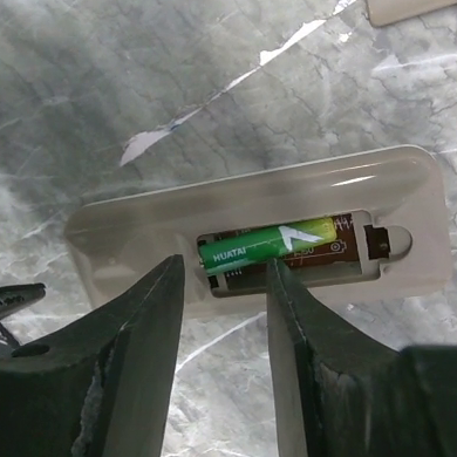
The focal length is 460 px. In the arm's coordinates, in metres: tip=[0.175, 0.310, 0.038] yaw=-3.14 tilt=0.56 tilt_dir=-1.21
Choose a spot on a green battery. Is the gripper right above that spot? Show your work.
Green battery: pixel (222, 256)
Where the gripper would land: (222, 269)
Gap right in the picture ≈ 0.000 m
Gap up in the picture ≈ 0.005 m
Picture right, in the arm's axes = (cos(yaw), sin(yaw)) = (cos(-3.14), sin(-3.14)) = (-1.000, -0.002)
Picture up, in the arm's axes = (-sin(yaw), cos(yaw)) = (0.002, -1.000)
Move = gap right × picture right + gap up × picture up = 0.000 × (-1.000, -0.002) + 0.005 × (0.002, -1.000) = (0.000, -0.005) m
Goal = tip + move = (0.175, 0.310) + (0.000, -0.005) = (0.175, 0.305) m
Distance to move = √(0.000² + (-0.005)²) = 0.005 m
Lined up (within 0.02 m)? 0.005 < 0.02, so yes
